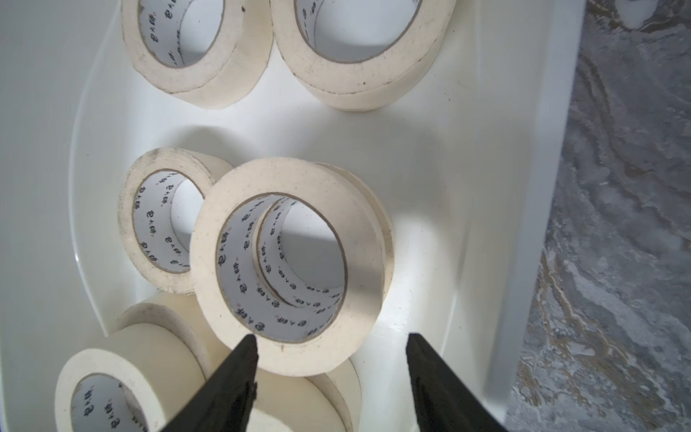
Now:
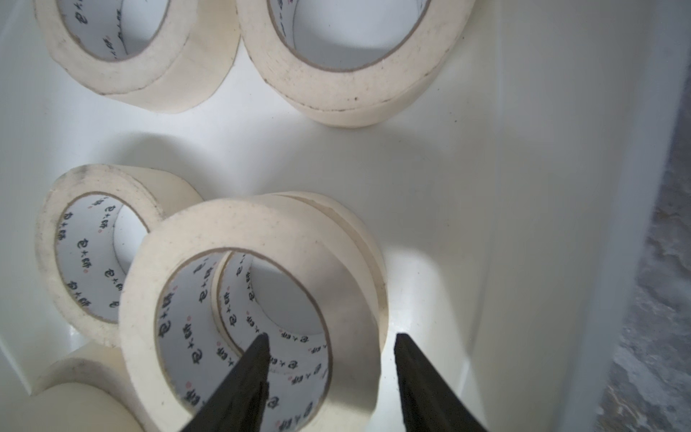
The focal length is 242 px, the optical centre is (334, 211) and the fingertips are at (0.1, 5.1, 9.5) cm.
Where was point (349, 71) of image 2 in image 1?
[358, 62]
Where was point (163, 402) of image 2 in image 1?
[221, 315]
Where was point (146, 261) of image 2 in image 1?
[210, 207]
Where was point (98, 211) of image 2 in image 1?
[161, 188]
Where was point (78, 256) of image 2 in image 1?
[147, 223]
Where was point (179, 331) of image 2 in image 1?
[230, 266]
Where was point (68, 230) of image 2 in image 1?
[141, 201]
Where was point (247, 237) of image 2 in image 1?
[284, 183]
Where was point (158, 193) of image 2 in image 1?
[211, 168]
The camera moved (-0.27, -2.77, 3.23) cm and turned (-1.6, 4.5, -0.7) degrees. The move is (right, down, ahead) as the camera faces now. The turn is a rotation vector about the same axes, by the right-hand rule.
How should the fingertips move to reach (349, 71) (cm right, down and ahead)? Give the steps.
Match in image 1: (358, 62)
Lens distortion: small, but non-square pixels can throw off triangulation
Depth ≈ 11.7 cm
Right of the camera ≈ 0.7 cm
Down from the camera ≈ -6.3 cm
Offset = (right, down, depth) − fingertips = (0.7, -6.3, 11.7) − (0.1, 5.1, 9.5) = (0.6, -11.4, 2.2) cm
Is that point where the fingertips would close? no
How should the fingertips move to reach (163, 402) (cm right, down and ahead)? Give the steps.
Match in image 1: (221, 315)
Lens distortion: small
Without the rotation = (221, 315) rotated by (1.6, -4.5, 0.7) degrees = (197, 310)
Disparity in y = 310 − 402 = -92 px
Pixels from centre = 310 − 211 = 99 px
Depth = (focal length × move down − pixels from centre × move ahead) ÷ disparity = (242 × (-2.77) − 99 × 3.23) ÷ (-92) = (-670.34 − 319.77) ÷ (-92) = -990.11 ÷ (-92) = 10.8 cm
Right of the camera ≈ -7.6 cm
Down from the camera ≈ 8.0 cm
Offset = (right, down, depth) − fingertips = (-7.6, 8.0, 10.8) − (0.1, 5.1, 9.5) = (-7.7, 2.9, 1.3) cm
Is that point where the fingertips would close? no
